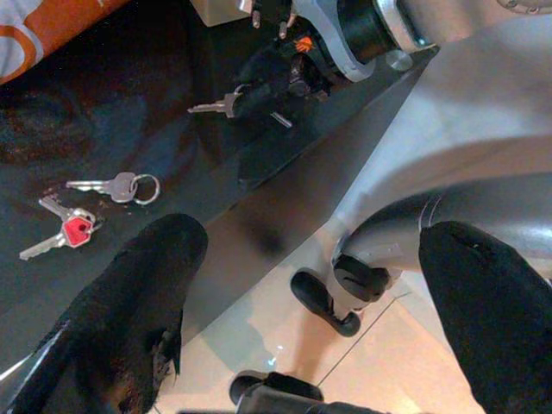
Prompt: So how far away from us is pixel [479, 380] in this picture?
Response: That's 74 millimetres.

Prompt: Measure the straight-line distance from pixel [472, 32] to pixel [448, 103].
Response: About 286 millimetres.

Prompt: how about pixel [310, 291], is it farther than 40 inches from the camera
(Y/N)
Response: N

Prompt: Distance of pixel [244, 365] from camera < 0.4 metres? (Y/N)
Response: N

